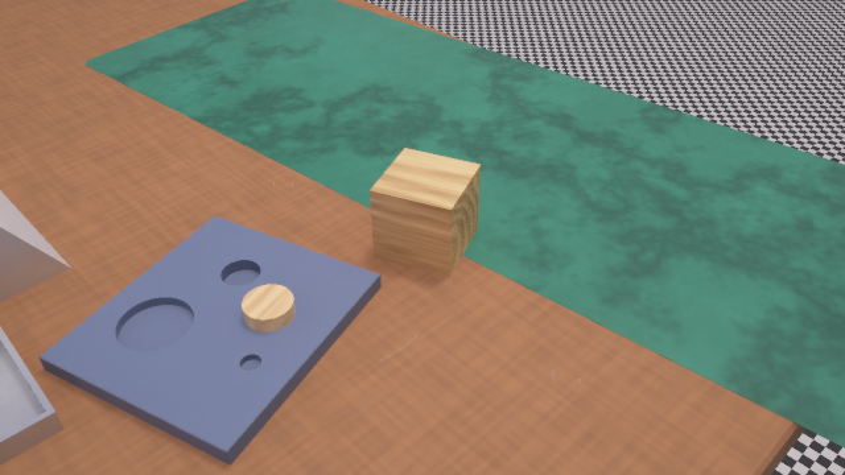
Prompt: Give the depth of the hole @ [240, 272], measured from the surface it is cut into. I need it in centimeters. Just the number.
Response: 0.6

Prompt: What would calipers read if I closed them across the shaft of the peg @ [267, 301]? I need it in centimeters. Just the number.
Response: 2.2

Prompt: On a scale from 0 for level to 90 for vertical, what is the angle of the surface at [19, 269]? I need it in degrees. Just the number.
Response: 90

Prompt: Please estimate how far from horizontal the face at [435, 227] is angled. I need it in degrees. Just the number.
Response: 90

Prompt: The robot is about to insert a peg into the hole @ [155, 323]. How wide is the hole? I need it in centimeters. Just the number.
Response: 3.3

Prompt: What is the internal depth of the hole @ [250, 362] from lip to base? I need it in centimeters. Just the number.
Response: 0.3

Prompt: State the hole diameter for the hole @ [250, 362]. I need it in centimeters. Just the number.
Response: 0.9

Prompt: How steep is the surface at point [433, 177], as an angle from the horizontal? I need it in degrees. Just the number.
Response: 0

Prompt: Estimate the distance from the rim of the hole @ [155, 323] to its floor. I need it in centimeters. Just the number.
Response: 0.5

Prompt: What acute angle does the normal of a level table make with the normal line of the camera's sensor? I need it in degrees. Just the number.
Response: 51

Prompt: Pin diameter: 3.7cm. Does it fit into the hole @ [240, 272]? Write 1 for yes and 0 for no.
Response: 0

